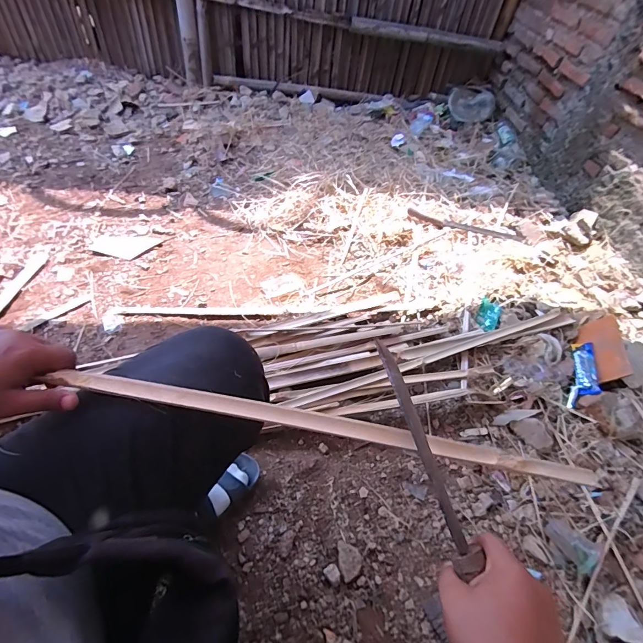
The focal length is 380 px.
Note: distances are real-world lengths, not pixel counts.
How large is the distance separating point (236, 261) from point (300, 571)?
2.758ft

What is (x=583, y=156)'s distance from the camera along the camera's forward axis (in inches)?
55.89

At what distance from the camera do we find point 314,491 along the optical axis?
781 mm

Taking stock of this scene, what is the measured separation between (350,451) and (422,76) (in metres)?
2.006

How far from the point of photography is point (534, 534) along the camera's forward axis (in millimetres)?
777

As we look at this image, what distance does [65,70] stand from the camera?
5.777 feet

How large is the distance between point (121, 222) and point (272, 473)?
95.8 cm

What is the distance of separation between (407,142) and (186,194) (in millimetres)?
963

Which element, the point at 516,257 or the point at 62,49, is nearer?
the point at 516,257

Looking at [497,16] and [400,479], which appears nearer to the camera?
[400,479]

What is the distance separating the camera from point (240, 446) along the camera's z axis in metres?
0.459

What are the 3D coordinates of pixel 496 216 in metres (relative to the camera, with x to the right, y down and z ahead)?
(0.627, -0.378, 1.352)

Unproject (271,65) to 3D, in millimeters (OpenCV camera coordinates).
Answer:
(-242, -1240, 1828)

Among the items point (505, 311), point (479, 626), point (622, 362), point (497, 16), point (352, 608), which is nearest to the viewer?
point (479, 626)

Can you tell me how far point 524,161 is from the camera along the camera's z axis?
166.3cm

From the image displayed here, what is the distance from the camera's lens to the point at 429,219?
1.299m

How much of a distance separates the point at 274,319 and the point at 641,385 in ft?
3.044

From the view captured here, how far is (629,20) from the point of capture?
4.050 ft

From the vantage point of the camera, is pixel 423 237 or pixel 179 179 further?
pixel 179 179

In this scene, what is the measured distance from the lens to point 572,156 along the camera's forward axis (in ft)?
4.787

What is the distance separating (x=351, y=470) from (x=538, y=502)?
0.400 metres

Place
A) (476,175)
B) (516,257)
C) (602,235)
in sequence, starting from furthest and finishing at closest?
(476,175), (602,235), (516,257)

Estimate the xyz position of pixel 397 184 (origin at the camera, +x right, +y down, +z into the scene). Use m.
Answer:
(0.282, -0.506, 1.393)
